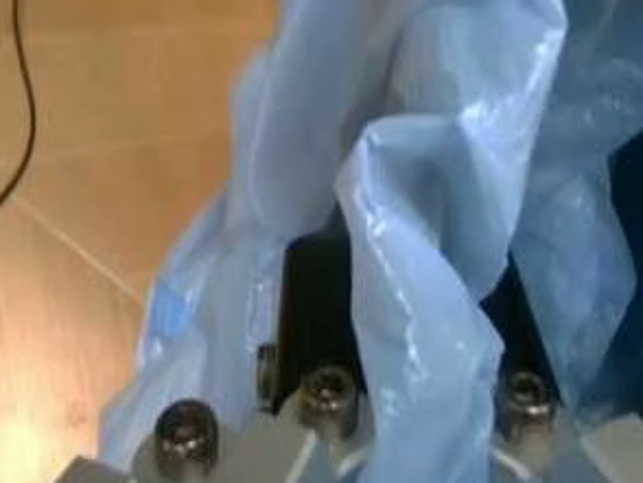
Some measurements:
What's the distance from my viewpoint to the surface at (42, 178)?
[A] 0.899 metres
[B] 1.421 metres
A
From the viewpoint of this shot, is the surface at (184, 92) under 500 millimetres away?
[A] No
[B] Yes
A
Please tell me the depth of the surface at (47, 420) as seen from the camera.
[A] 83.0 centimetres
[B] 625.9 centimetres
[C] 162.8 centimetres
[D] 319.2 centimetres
A
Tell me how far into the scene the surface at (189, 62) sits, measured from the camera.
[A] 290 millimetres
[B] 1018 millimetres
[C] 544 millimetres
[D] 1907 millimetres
B
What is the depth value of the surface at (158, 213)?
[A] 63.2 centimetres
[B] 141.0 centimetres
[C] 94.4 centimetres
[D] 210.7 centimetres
C
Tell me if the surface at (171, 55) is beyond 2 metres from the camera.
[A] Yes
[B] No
B
